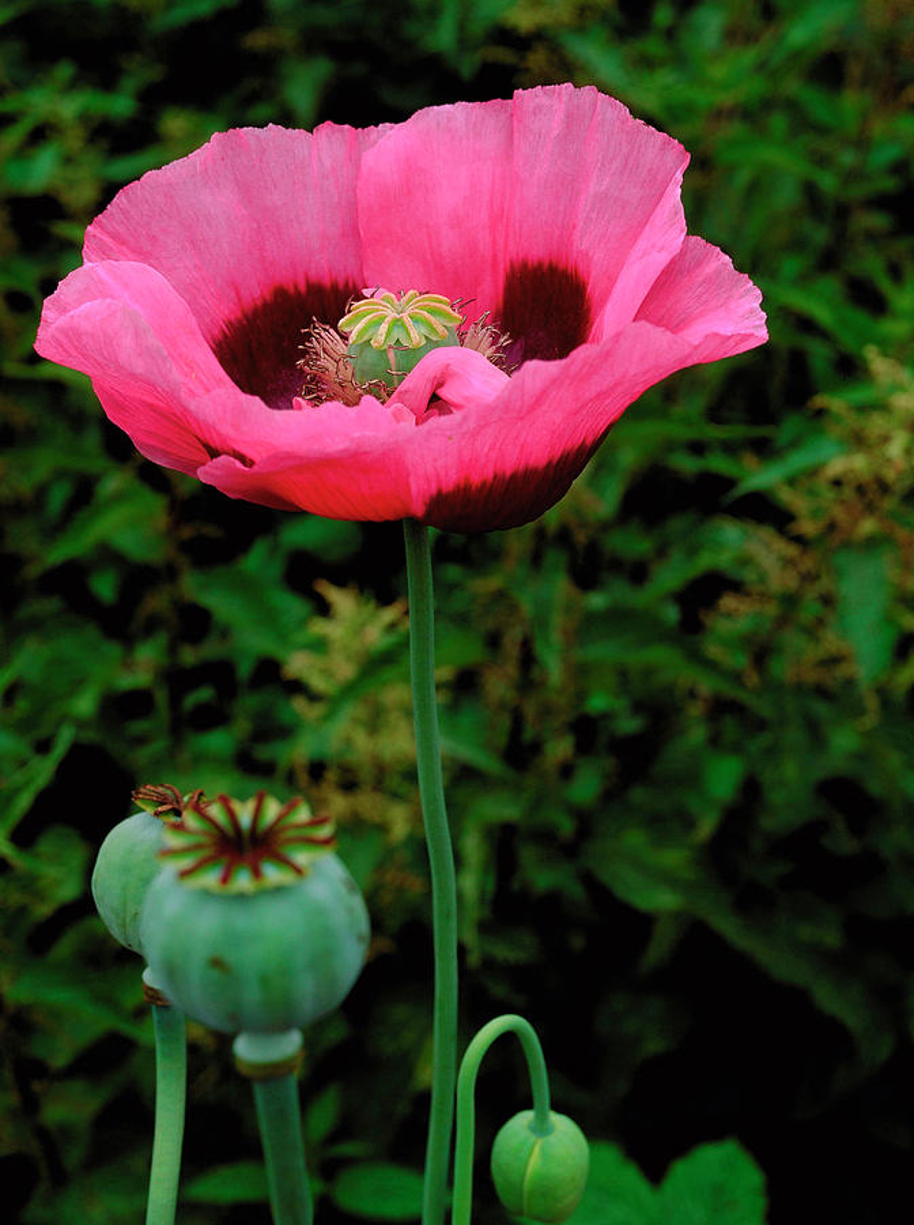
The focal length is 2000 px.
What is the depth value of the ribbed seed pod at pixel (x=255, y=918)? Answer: around 10.5 inches
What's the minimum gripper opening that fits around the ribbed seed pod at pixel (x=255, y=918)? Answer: around 1.3 inches
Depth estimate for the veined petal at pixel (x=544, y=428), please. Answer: around 12.7 inches
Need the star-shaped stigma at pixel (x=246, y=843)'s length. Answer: around 0.9 inches
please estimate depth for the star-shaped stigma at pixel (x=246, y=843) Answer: around 10.7 inches
